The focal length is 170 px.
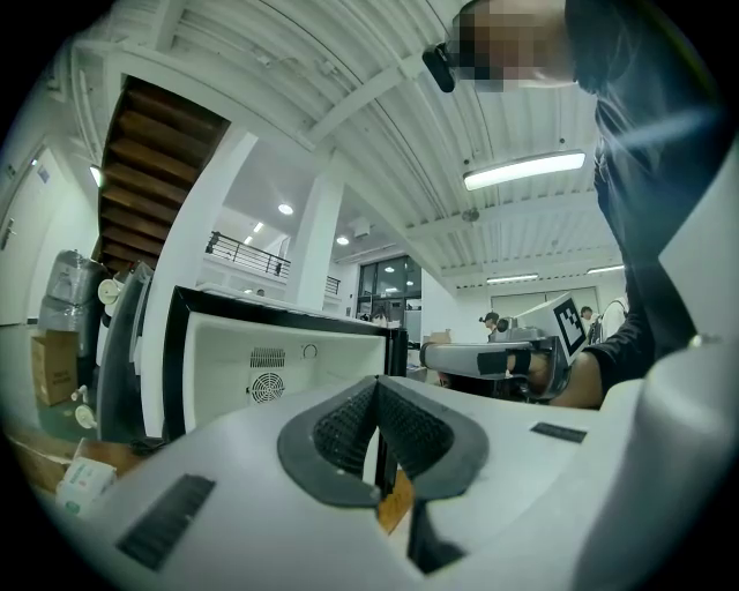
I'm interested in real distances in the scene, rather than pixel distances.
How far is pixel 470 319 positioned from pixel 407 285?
2217mm

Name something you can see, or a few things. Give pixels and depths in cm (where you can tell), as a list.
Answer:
- fridge (290, 364): 42.8 cm
- ceiling tube (525, 170)

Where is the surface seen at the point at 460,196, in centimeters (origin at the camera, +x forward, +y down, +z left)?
(192.0, -122.5, -112.5)

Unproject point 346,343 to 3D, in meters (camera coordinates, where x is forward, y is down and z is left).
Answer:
(0.467, 0.141, 0.069)

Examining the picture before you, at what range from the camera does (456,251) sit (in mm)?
3281

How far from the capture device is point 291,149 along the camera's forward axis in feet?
3.964

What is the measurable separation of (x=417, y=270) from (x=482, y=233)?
257.6 cm

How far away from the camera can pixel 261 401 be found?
0.341m

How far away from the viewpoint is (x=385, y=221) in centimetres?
225.1

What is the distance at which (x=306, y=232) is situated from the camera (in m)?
1.274

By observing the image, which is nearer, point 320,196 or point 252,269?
point 320,196

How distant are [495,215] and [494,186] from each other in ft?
1.377

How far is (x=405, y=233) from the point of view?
266.5 cm

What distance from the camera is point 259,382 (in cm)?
34.9

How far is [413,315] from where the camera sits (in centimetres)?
543.1

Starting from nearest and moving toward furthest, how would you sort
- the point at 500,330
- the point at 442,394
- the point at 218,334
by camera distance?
the point at 442,394
the point at 500,330
the point at 218,334

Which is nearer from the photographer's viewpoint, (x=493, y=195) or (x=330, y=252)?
(x=330, y=252)

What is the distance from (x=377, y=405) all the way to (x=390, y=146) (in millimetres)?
2028
